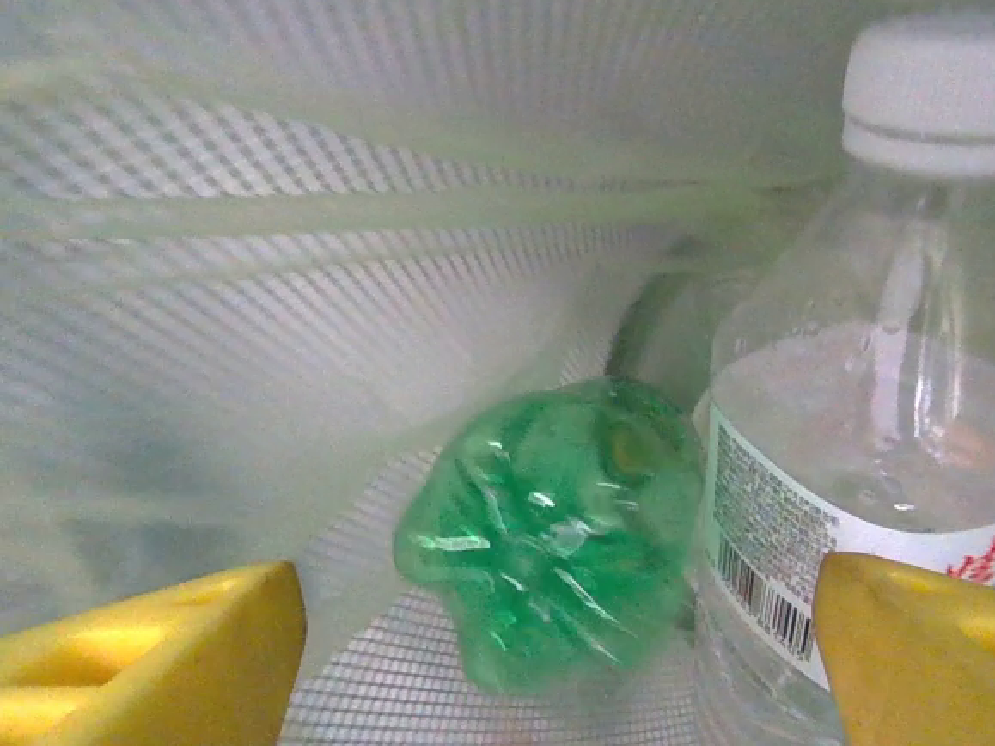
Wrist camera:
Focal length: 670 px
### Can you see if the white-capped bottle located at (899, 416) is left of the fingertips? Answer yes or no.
No.

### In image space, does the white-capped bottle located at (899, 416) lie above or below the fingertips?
The white-capped bottle located at (899, 416) appears above the fingertips in the photo.

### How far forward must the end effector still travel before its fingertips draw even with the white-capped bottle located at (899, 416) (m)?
Something like 0.030 m.

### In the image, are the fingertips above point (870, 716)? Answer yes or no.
Yes.

